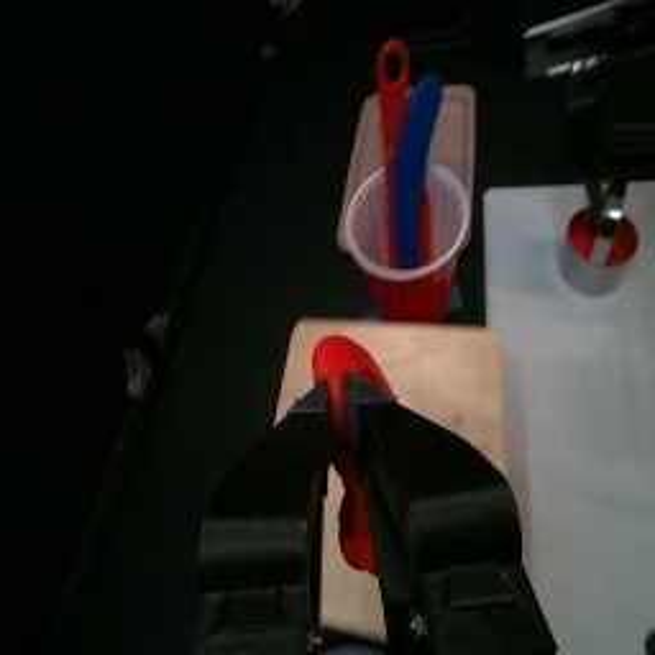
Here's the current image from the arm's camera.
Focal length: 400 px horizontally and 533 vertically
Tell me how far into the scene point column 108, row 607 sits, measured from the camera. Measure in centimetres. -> 42.3 centimetres
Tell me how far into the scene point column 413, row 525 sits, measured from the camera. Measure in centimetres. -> 7.2 centimetres
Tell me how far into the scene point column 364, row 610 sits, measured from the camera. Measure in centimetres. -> 24.9 centimetres
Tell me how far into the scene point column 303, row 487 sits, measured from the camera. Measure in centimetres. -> 7.9 centimetres
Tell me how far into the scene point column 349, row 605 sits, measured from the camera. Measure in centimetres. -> 25.2 centimetres
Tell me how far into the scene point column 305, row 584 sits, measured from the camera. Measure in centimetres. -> 7.1 centimetres
